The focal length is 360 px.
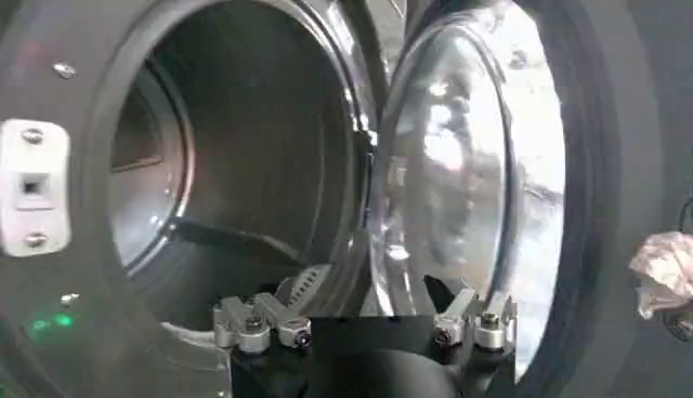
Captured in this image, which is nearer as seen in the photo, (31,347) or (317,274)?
(31,347)

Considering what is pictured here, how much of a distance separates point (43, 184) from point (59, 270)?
0.06m

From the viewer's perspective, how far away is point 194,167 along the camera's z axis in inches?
42.80

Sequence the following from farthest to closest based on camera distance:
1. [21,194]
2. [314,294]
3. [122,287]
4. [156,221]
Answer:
[156,221] → [314,294] → [122,287] → [21,194]

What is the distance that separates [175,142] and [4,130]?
0.93 meters

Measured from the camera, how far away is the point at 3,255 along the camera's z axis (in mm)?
218

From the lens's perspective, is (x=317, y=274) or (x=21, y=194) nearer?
(x=21, y=194)

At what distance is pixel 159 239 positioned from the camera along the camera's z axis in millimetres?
1063

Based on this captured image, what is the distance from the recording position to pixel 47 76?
0.23 metres

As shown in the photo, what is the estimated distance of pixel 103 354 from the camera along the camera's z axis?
0.27 m

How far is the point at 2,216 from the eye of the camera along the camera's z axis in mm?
215

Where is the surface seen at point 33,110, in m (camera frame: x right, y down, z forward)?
(-0.199, -0.059, 0.224)

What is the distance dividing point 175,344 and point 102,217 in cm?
14.5

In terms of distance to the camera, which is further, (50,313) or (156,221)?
(156,221)

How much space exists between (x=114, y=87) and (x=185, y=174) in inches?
34.88

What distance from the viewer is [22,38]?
0.701 ft

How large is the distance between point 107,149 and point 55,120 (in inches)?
1.45

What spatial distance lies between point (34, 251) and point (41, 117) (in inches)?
3.44

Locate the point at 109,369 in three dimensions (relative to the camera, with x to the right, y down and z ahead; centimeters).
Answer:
(-18.5, 12.9, 27.5)

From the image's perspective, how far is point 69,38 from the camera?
23.4 centimetres

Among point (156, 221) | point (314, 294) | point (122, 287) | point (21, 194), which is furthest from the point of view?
point (156, 221)

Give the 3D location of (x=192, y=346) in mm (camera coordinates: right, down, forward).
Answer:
(-156, 143, 356)

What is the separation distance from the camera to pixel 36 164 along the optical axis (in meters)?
0.23
